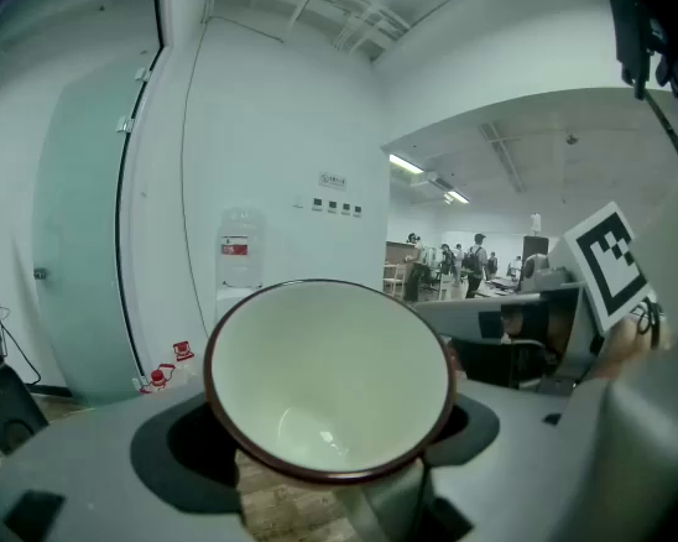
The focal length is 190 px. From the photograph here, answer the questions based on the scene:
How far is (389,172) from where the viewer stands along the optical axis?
1821mm

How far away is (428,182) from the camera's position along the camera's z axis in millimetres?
4284

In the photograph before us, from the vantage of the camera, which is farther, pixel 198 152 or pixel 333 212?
pixel 333 212

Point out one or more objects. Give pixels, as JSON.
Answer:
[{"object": "white cup", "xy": [329, 380]}]

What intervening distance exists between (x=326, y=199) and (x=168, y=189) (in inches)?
43.51

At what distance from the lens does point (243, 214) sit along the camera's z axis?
3.019 feet

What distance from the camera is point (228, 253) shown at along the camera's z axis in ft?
3.007

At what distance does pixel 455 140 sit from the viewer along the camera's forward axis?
3145mm

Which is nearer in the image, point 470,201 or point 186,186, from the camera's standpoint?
point 186,186

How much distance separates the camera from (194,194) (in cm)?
91.0

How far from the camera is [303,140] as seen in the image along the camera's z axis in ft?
4.144

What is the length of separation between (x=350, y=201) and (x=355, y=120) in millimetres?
798

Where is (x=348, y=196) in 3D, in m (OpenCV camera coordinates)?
(0.086, -0.653, 1.576)

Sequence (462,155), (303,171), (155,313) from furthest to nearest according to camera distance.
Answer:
(462,155), (303,171), (155,313)

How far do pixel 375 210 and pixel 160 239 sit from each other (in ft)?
5.724

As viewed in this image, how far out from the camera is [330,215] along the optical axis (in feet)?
4.951

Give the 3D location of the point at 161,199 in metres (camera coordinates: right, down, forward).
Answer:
(-1.031, -0.440, 0.794)

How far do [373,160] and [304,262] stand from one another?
120.4 centimetres
